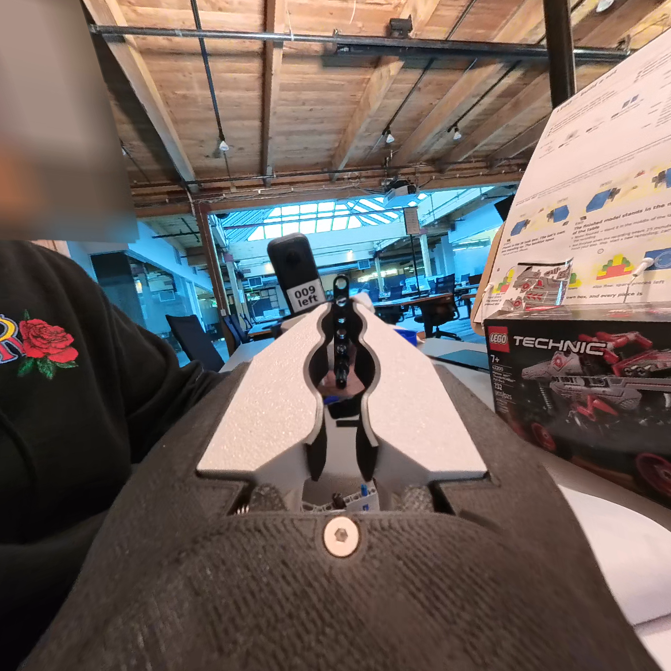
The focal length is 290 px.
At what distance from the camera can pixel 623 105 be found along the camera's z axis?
400 millimetres

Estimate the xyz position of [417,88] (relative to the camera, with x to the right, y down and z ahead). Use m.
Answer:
(1.067, -3.203, 3.750)

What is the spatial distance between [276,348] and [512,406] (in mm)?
336

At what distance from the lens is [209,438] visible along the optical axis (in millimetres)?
71

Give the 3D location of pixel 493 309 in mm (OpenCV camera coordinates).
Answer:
(277, -45, 505)

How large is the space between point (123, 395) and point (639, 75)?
81.3cm

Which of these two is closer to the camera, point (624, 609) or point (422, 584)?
point (422, 584)

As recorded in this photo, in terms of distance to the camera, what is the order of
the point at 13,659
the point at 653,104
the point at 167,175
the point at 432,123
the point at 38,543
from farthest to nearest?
the point at 167,175, the point at 432,123, the point at 653,104, the point at 38,543, the point at 13,659

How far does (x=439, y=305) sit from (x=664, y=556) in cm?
407.5

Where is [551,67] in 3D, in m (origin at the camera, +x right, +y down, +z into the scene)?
(0.540, -0.665, 0.711)

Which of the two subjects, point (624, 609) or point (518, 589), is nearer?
point (518, 589)

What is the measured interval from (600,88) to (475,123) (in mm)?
5701

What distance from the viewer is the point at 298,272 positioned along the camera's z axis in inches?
12.50

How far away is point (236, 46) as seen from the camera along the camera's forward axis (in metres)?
2.761

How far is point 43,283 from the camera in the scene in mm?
315

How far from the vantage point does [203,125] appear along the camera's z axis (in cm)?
376.4

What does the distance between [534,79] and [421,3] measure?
258.6 cm

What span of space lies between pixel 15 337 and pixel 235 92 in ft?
13.743

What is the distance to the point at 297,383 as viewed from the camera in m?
0.087

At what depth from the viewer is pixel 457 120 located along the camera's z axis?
462.2 cm

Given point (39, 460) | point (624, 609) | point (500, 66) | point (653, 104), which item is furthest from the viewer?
point (500, 66)

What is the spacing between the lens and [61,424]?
0.284 meters
